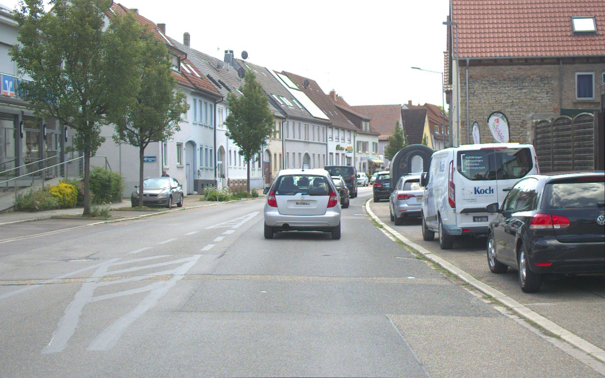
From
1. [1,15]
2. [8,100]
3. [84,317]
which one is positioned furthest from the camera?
[1,15]

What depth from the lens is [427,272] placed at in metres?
17.3

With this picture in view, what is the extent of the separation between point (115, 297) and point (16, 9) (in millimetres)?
34520

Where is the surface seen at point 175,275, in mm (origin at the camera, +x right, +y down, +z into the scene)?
(-1865, 1332, 16058)

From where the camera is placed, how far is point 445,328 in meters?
10.9

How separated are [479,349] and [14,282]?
8.49m

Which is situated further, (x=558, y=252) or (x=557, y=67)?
(x=557, y=67)

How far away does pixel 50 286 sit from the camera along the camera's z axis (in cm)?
1520

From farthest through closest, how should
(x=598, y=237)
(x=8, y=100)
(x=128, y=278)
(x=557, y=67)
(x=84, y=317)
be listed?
(x=557, y=67), (x=8, y=100), (x=128, y=278), (x=598, y=237), (x=84, y=317)

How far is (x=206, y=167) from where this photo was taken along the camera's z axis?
6976cm

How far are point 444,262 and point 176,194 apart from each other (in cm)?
3124

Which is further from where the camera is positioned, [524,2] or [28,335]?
[524,2]

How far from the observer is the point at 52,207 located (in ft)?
140

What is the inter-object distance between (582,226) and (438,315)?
236 cm

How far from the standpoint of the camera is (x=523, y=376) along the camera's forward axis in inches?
324

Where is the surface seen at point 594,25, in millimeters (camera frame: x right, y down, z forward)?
(14871, -8055, 54643)

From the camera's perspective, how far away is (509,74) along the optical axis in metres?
53.9

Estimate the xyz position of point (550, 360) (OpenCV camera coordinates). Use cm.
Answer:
(207, 144, 895)

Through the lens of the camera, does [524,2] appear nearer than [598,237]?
No

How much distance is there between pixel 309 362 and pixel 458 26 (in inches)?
1641

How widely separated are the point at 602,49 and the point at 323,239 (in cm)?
3234

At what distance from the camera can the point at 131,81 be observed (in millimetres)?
38679

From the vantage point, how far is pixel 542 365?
8.79 metres
